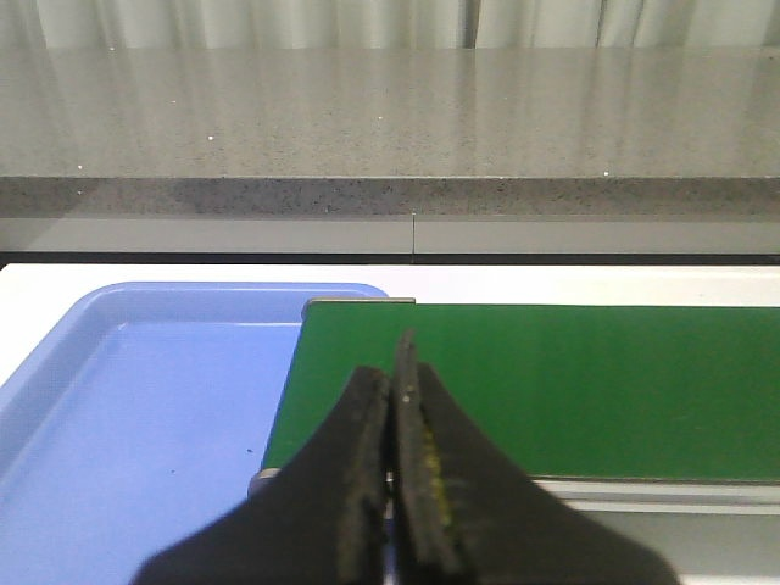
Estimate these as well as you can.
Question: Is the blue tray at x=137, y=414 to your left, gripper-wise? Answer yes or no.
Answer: Yes.

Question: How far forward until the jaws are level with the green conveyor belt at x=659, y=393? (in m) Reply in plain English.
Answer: The green conveyor belt at x=659, y=393 lies ahead of the gripper tips, along the gripper axis, by 0.195 m.

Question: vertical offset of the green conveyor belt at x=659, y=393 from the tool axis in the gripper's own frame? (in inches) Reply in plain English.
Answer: The TCP, moving up or down in the gripper frame to center on the green conveyor belt at x=659, y=393, needs to go 4.5 in down.

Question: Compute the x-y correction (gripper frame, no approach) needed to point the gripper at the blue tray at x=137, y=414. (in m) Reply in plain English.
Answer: In the tool frame, pointing the fingers straight at the blue tray at x=137, y=414 calls for a shift of 0.171 m to the left and 0.170 m down.

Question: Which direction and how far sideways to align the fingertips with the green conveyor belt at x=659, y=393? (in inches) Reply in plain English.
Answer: The side-to-side move that centers the gripper on the green conveyor belt at x=659, y=393 is 6.1 in to the right.

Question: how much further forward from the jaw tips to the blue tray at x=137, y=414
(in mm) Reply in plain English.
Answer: Moving straight along its axis, the tool tip reaches the level of the blue tray at x=137, y=414 after 261 mm.

